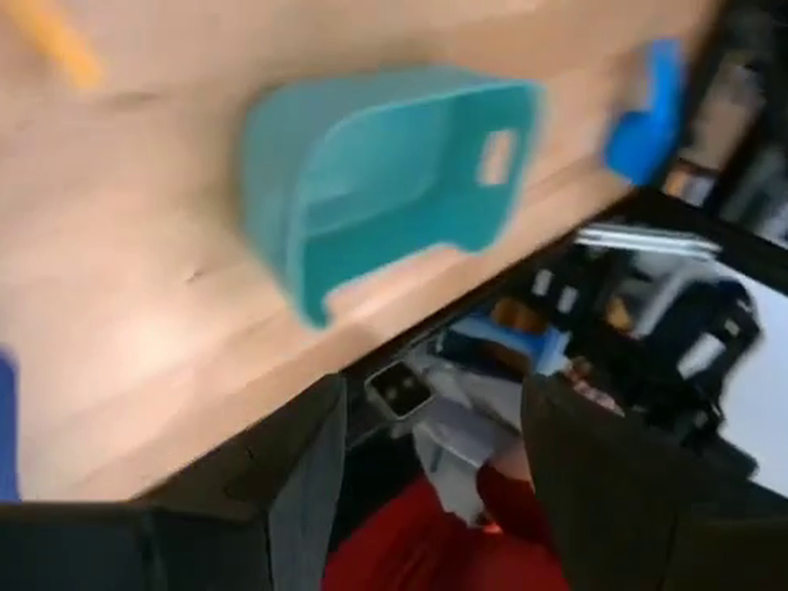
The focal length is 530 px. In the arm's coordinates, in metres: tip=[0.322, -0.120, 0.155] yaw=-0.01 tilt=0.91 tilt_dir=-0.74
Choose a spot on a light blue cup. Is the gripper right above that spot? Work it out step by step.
Light blue cup: pixel (375, 181)
Going straight down, the gripper lands at: (82, 91)
Gap right in the picture ≈ 0.126 m
Gap up in the picture ≈ -0.106 m
Picture right, in the arm's axes = (cos(yaw), sin(yaw)) = (cos(-0.01), sin(-0.01)) = (1.000, -0.010)
Picture up, in the arm's axes = (-sin(yaw), cos(yaw)) = (0.010, 1.000)
Move = gap right × picture right + gap up × picture up = 0.126 × (1.000, -0.010) + (-0.106) × (0.010, 1.000) = (0.125, -0.107) m
Goal = tip + move = (0.322, -0.120) + (0.125, -0.107) = (0.447, -0.227) m
Length of the move = √(0.125² + (-0.107)²) = 0.165 m
Lined up (within 0.02 m)? 0.165 ≥ 0.02, so no
